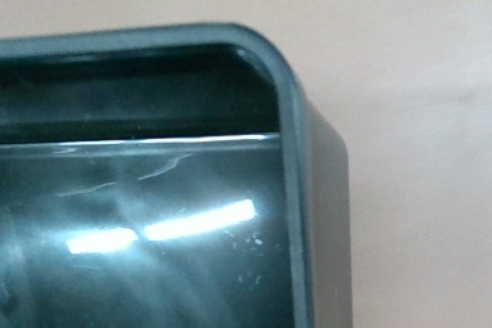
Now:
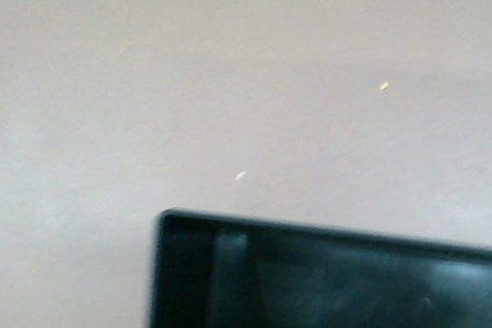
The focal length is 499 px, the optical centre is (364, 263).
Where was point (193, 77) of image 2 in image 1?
out of view
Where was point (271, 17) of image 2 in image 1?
out of view
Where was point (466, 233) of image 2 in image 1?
out of view
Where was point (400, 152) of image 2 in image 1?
out of view
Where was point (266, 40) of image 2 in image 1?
out of view
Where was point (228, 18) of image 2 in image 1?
out of view
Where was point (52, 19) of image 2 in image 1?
out of view
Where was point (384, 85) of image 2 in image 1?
out of view
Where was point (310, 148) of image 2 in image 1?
out of view
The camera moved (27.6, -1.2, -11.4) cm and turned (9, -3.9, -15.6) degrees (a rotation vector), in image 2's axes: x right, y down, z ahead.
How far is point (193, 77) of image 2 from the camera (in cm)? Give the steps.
Match in image 1: out of view, so can't triangulate
Estimated depth ≈ 47.1 cm
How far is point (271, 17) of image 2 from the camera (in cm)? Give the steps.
Match in image 1: out of view, so can't triangulate
Estimated depth ≈ 46.4 cm
